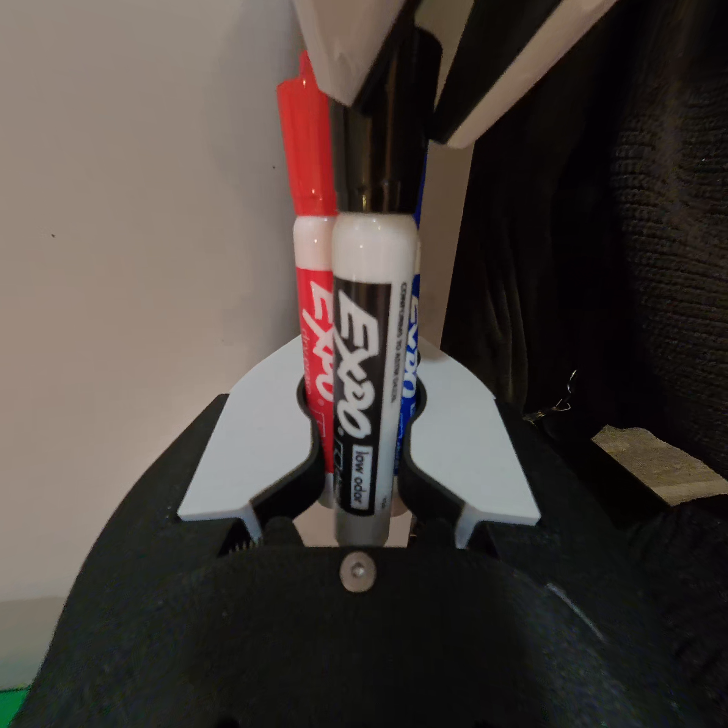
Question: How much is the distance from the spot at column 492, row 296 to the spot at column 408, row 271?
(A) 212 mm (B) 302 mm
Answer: A

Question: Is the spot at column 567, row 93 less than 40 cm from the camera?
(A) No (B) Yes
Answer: B

